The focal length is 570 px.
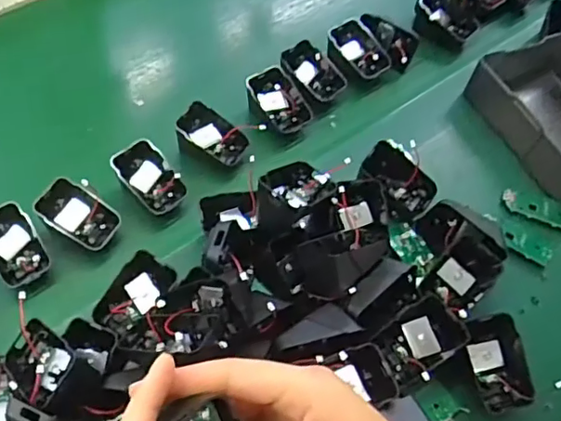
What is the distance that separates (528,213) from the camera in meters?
0.561

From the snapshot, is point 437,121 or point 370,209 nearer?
point 370,209

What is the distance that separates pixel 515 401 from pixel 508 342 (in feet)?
0.144

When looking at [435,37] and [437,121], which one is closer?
[437,121]

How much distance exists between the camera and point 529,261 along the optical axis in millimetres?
530

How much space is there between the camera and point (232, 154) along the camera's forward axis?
1.830ft

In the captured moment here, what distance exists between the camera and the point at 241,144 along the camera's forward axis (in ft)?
1.853

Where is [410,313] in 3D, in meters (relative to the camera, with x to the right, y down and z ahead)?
(0.098, 0.080, 0.452)

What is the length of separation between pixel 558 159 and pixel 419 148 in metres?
0.126

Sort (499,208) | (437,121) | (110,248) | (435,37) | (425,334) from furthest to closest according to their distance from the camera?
1. (435,37)
2. (437,121)
3. (499,208)
4. (110,248)
5. (425,334)

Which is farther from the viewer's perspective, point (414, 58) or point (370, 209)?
point (414, 58)

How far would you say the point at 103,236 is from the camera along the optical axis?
0.492 m

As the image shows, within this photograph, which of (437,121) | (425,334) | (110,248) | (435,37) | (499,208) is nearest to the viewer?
(425,334)

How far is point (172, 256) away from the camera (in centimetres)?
50.4

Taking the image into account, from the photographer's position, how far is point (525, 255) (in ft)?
1.746

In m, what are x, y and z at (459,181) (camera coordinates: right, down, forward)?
(0.173, -0.027, 0.592)

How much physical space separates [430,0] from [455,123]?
0.171 metres

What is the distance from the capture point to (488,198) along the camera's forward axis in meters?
0.575

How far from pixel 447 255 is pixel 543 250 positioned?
105 millimetres

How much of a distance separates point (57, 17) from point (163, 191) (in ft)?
1.127

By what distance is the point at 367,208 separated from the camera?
1.698 ft

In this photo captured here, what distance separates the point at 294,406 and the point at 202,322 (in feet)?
0.547

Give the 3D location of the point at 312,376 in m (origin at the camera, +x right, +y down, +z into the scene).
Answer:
(0.014, 0.074, 0.254)
